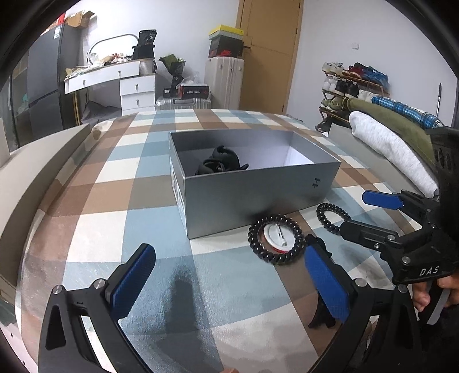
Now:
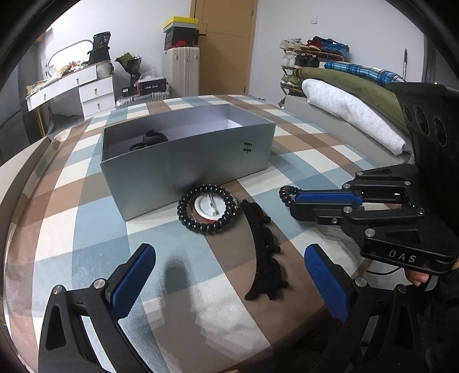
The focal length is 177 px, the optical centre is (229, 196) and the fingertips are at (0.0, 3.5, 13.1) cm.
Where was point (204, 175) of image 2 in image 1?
[274, 205]
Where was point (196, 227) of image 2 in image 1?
[268, 257]
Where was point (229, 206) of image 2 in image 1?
[298, 239]
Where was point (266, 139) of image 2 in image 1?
[331, 176]
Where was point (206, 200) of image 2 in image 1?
[274, 229]
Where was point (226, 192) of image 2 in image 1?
[296, 224]
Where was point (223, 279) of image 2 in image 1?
[290, 307]
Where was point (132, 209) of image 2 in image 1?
[199, 228]
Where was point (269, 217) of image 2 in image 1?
[330, 252]
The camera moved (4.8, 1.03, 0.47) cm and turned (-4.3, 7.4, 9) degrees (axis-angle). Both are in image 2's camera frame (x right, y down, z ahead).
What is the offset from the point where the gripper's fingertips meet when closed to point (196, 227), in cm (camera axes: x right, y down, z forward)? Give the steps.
Match in image 1: (268, 257)
Lens distortion: small
Without the rotation = (268, 257) rotated by (4.3, -7.4, -9) degrees = (252, 237)
Parallax in x = 252 − 196 = 56 px
Pixels from centre = 252 − 229 = 23 px
Depth = (focal length × move right − pixels from centre × move ahead) ÷ parallax = (177 × 4.8 − 23 × 0.47) ÷ 56 = (849.6 − 10.81) ÷ 56 = 838.79 ÷ 56 = 15.0 cm
Right of the camera = (x − centre x) × depth ÷ focal length = (196 − 229) × 15.0 ÷ 177 = -2.8 cm
Down from the camera = (y − centre y) × depth ÷ focal length = (227 − 196) × 15.0 ÷ 177 = 2.6 cm
From the fingertips = (right, down, depth) − fingertips = (-2.8, 2.6, 15.0) − (0.0, 3.5, 13.1) = (-2.8, -0.9, 1.9) cm
Would closing now pinch that exact spot? no
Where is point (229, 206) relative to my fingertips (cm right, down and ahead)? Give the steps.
Match in image 1: (298, 239)
Lens distortion: too large to triangulate
Depth ≈ 15.5 cm
Right of the camera = (x − centre x) × depth ÷ focal length = (229 − 229) × 15.5 ÷ 177 = 0.0 cm
Down from the camera = (y − centre y) × depth ÷ focal length = (206 − 196) × 15.5 ÷ 177 = 0.9 cm
From the fingertips = (right, down, depth) − fingertips = (0.0, 0.9, 15.5) − (0.0, 3.5, 13.1) = (0.0, -2.6, 2.4) cm
Would closing now pinch that exact spot? no
